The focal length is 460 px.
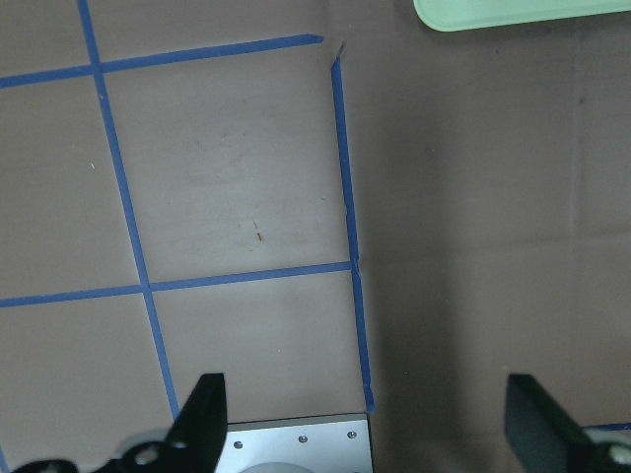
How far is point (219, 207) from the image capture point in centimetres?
50.1

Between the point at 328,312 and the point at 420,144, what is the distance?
0.704ft

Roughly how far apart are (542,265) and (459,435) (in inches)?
9.33

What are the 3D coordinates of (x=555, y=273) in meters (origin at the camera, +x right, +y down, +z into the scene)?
(0.260, 0.042, 0.517)

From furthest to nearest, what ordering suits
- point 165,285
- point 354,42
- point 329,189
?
point 165,285
point 329,189
point 354,42

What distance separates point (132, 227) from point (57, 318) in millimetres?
153

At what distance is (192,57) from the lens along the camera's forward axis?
0.46 meters

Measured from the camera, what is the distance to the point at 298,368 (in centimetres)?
55.5

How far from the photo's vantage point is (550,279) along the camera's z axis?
51.9cm

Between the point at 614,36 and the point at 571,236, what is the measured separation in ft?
0.67

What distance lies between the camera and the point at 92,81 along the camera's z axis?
46.6cm

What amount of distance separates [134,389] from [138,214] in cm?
22.5

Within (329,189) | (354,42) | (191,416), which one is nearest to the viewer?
(191,416)

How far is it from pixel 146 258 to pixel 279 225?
15.7cm

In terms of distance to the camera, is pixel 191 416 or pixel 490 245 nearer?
pixel 191 416

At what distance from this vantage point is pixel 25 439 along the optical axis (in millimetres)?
592

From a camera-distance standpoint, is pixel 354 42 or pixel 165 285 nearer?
pixel 354 42

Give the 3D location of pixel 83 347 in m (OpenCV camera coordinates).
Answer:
(-0.289, 0.134, 0.553)

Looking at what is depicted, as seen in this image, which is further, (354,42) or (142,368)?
(142,368)

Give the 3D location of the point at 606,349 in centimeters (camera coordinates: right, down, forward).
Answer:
(33.3, 13.4, 54.1)

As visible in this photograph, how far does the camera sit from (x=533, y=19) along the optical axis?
444 mm

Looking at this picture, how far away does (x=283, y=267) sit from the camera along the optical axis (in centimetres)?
52.0

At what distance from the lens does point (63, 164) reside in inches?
19.31
